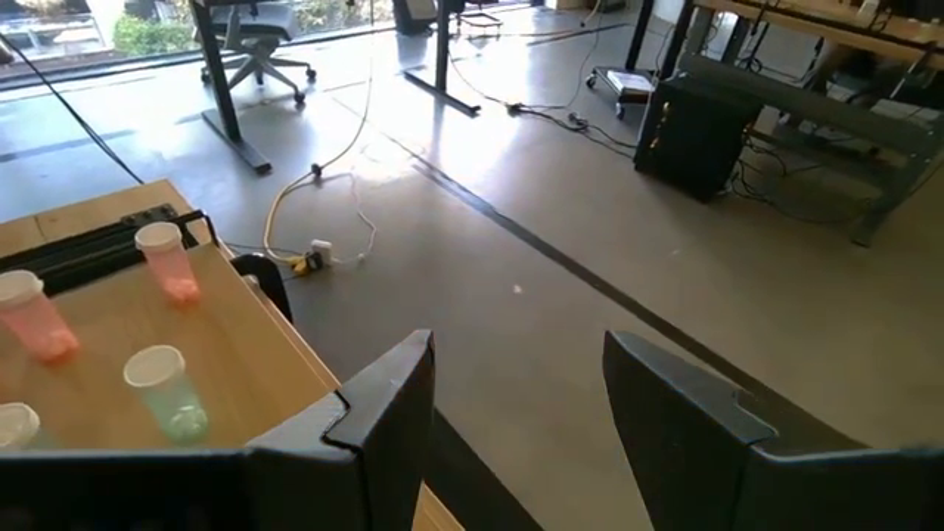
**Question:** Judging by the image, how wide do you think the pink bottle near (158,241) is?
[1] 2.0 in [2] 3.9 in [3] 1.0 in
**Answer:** 3

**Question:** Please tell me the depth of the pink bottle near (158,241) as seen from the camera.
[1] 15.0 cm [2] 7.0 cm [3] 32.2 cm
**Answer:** 3

